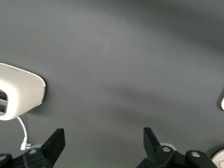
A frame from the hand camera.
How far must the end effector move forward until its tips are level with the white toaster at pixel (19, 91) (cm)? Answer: 24.5
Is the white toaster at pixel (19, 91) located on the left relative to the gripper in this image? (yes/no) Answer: yes
